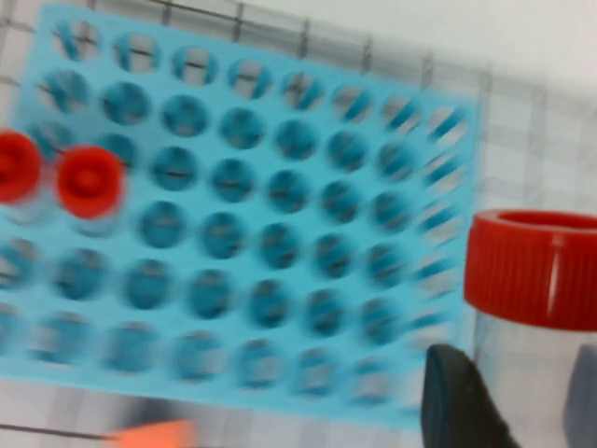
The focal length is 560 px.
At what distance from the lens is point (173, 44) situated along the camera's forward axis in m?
0.325

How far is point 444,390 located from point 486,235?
0.095ft

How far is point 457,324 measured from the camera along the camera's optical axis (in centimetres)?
33.2

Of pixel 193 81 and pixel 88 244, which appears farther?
pixel 193 81

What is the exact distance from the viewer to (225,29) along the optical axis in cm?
38.3

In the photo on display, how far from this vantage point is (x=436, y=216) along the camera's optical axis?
345 millimetres

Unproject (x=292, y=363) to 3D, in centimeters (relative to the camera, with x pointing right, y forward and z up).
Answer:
(0.1, 30.1, -7.1)

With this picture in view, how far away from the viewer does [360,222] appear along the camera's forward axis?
0.326 meters

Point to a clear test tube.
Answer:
(527, 327)

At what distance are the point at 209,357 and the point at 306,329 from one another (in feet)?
0.175

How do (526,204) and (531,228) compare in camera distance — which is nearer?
(531,228)

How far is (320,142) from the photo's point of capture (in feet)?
1.092

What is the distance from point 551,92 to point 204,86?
28.6cm

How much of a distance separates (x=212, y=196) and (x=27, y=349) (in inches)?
4.59

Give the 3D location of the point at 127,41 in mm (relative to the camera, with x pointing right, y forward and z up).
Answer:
(-94, 325, 109)

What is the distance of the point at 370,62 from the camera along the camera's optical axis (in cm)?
41.1

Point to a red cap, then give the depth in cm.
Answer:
(532, 269), 9.4 cm

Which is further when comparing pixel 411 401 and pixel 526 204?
pixel 526 204

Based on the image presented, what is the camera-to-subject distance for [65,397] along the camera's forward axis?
307 millimetres
